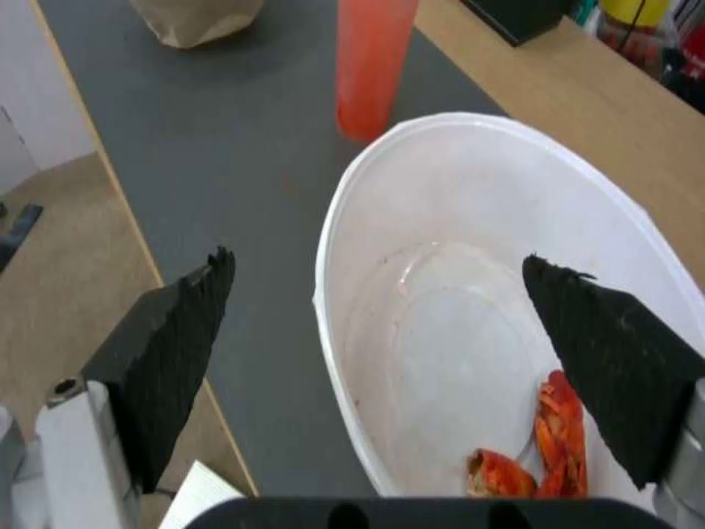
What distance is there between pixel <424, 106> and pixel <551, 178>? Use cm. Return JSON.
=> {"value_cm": 18.6}
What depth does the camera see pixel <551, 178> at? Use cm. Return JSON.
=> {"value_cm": 26.5}
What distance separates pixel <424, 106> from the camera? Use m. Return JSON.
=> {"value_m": 0.415}
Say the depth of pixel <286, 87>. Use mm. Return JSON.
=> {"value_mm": 401}
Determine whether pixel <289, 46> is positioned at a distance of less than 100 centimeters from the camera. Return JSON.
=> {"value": true}
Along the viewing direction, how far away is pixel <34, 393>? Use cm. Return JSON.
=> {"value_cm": 93.0}
